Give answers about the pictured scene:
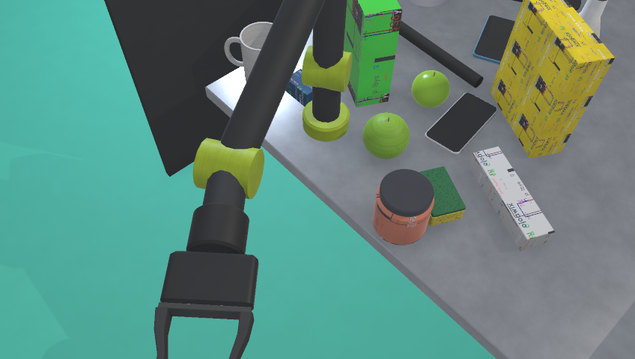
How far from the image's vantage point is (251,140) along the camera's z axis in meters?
0.67

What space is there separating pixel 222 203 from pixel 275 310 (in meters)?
0.90

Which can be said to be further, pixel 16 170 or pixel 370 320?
pixel 16 170

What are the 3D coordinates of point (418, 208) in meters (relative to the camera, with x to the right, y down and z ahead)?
(0.146, 0.042, 0.786)

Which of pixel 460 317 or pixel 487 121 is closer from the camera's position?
pixel 460 317

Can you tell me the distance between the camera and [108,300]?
1.48m

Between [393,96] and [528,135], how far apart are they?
25.7 centimetres

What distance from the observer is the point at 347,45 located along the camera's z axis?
3.315 feet

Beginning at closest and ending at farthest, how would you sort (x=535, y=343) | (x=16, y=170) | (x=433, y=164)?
(x=535, y=343), (x=433, y=164), (x=16, y=170)

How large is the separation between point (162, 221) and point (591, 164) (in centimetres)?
116.6

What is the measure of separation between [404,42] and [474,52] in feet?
0.47

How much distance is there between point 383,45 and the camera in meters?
0.93

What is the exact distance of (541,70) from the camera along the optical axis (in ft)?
2.89

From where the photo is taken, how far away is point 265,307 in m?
1.47

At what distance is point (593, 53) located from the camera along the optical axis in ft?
2.62

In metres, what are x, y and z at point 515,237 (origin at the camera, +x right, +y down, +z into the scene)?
(0.311, 0.091, 0.856)

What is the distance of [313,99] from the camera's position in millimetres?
939
